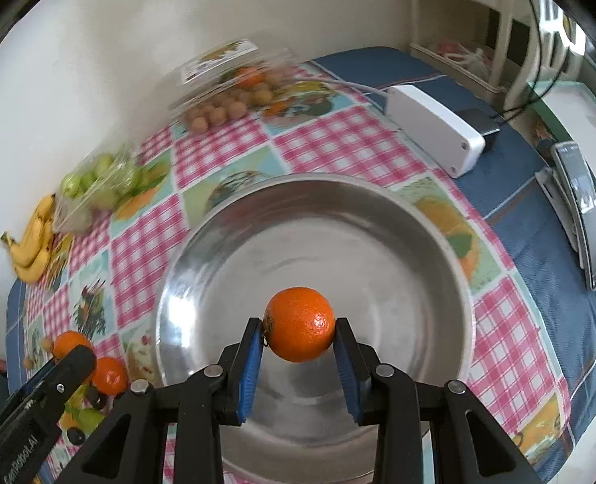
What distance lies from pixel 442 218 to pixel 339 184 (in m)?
0.098

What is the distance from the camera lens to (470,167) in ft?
0.646

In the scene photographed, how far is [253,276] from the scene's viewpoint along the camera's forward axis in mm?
201

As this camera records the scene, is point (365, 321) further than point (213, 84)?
No

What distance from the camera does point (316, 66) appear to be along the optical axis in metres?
0.348

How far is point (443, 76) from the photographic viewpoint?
0.957ft

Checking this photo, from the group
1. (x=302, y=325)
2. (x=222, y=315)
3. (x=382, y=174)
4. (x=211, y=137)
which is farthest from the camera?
(x=211, y=137)

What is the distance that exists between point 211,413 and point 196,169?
0.908ft

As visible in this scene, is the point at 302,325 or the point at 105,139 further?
the point at 105,139

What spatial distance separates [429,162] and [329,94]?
6.54 inches

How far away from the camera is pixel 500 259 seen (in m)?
0.162

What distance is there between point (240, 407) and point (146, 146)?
43.8cm

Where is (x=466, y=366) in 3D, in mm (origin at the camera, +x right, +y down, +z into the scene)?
(104, 74, 111)

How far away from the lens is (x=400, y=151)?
230mm

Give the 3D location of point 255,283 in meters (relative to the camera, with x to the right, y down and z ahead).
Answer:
(-0.035, 0.034, 0.198)

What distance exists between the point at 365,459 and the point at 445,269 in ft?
0.452

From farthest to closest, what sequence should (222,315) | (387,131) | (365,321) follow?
(387,131) → (222,315) → (365,321)

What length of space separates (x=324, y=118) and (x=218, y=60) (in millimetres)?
164

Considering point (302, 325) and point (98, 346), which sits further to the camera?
point (98, 346)

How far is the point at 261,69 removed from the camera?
0.243m

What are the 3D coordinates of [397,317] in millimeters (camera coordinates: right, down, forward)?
(73, 54, 164)

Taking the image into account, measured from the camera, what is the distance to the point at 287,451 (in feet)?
0.420

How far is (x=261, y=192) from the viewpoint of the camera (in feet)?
0.652
